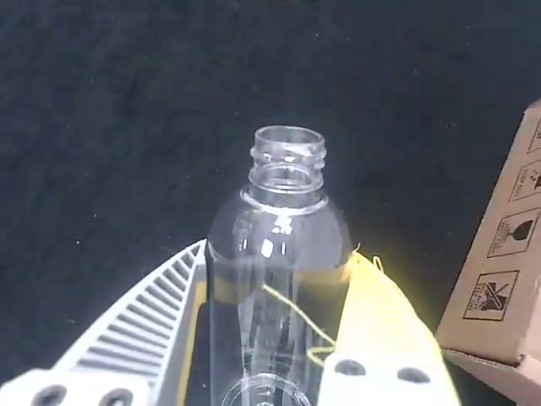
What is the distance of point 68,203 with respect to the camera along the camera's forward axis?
0.544 ft

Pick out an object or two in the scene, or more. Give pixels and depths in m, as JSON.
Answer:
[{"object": "box", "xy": [507, 280], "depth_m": 0.156}]

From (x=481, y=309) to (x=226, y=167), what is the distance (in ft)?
0.412

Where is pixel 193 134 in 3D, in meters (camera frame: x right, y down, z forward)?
(-0.032, -0.030, 0.182)

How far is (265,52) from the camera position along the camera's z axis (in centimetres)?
20.0

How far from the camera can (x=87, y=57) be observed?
184 millimetres

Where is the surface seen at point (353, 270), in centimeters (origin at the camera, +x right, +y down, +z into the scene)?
(2.8, 2.2, 11.7)

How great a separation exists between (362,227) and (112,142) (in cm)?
12.3

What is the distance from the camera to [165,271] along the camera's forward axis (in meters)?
0.113

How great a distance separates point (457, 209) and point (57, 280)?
0.189 m

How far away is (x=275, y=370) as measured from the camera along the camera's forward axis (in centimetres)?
11.2

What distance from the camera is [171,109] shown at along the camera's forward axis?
0.183 metres

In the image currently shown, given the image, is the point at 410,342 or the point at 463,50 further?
the point at 463,50

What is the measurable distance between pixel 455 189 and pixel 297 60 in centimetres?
10.5

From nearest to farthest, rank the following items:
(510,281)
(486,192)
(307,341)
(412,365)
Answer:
1. (412,365)
2. (307,341)
3. (510,281)
4. (486,192)

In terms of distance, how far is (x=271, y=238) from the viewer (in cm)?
10.7

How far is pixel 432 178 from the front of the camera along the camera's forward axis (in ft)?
0.647

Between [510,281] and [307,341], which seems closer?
[307,341]
